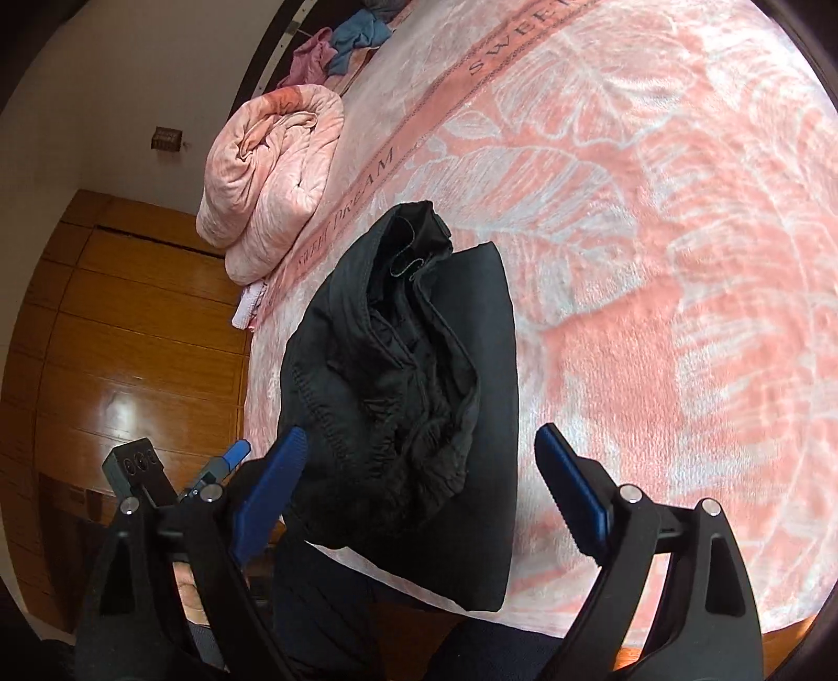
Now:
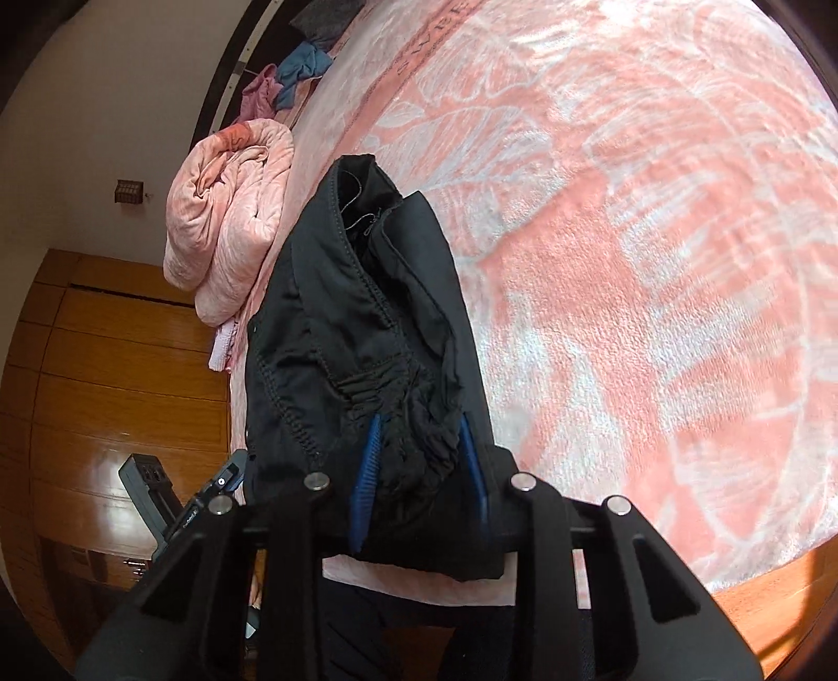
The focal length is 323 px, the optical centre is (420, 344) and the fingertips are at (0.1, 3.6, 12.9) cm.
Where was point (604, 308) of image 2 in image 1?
[644, 420]
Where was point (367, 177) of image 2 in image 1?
[422, 223]
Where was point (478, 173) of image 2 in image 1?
[555, 233]
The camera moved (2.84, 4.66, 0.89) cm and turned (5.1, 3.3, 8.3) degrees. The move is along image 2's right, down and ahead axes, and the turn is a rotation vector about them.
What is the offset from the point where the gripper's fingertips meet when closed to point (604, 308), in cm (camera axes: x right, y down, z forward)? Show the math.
Same point in image 1: (644, 420)
Lens distortion: too large to triangulate
Depth ≈ 11.6 cm
Right of the camera ≈ 7.5 cm
Down from the camera ≈ -1.5 cm
From the fingertips = (right, down, depth) - fingertips = (7.5, -1.5, 11.6) - (0.1, 3.6, 12.9) = (7.4, -5.1, -1.3) cm
If I closed now, would that point be between the fingertips? no
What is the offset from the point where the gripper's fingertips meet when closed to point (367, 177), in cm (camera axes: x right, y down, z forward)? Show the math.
Same point in image 1: (422, 223)
Lens distortion: too large to triangulate
Depth ≈ 19.1 cm
Right of the camera ≈ -3.5 cm
Down from the camera ≈ -11.0 cm
From the fingertips = (right, down, depth) - fingertips = (-3.5, -11.0, 19.1) - (0.1, 3.6, 12.9) = (-3.6, -14.6, 6.2) cm
If I closed now, would that point be between the fingertips? no
